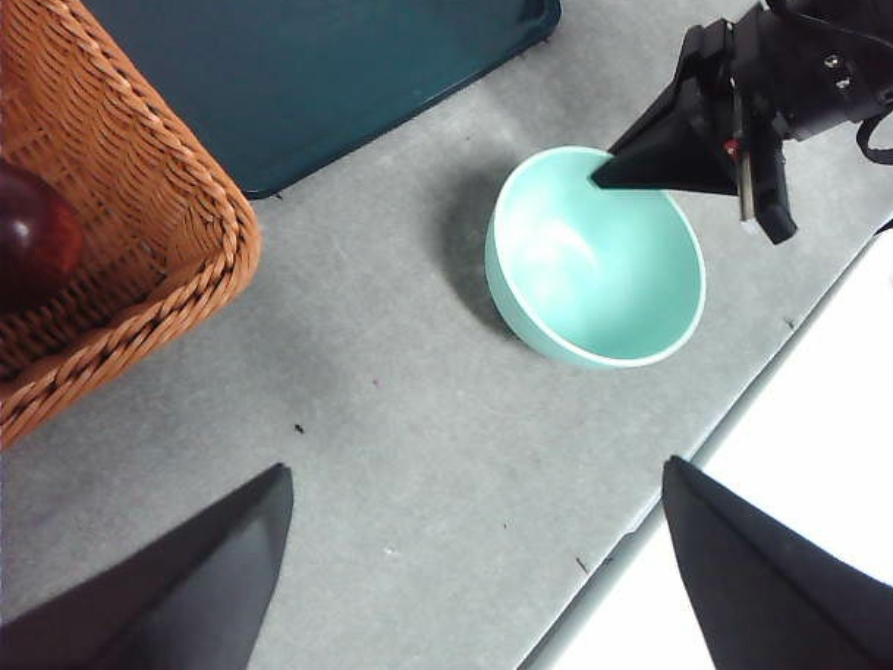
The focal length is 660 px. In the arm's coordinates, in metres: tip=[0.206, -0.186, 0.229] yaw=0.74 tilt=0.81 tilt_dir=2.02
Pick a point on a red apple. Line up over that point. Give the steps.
Red apple: pixel (40, 230)
Going straight down, the gripper lands at: (353, 554)
Offset right in the image ≈ -0.132 m
Offset up in the image ≈ 0.108 m
Image right, in the arm's axes = (cos(yaw), sin(yaw)) = (cos(0.74), sin(0.74)) = (0.738, 0.674)
Image up, in the arm's axes = (-sin(yaw), cos(yaw)) = (-0.674, 0.738)
Move = offset right × image right + offset up × image up = -0.132 × (0.738, 0.674) + 0.108 × (-0.674, 0.738) = (-0.170, -0.009) m
Goal = tip + move = (0.206, -0.186) + (-0.170, -0.009) = (0.036, -0.195) m
Length of the move = √((-0.170)² + (-0.009)²) = 0.170 m
Lined up before moving (within 0.02 m)? 0.170 ≥ 0.02, so no
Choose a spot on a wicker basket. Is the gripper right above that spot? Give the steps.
Wicker basket: pixel (170, 229)
Going straight down, the gripper lands at: (353, 554)
Offset right in the image ≈ -0.094 m
Offset up in the image ≈ 0.132 m
Image right, in the arm's axes = (cos(yaw), sin(yaw)) = (cos(0.74), sin(0.74)) = (0.738, 0.674)
Image up, in the arm's axes = (-sin(yaw), cos(yaw)) = (-0.674, 0.738)
Move = offset right × image right + offset up × image up = -0.094 × (0.738, 0.674) + 0.132 × (-0.674, 0.738) = (-0.158, 0.034) m
Goal = tip + move = (0.206, -0.186) + (-0.158, 0.034) = (0.048, -0.152) m
Length of the move = √((-0.158)² + 0.034²) = 0.162 m
Lined up (within 0.02 m)? 0.162 ≥ 0.02, so no
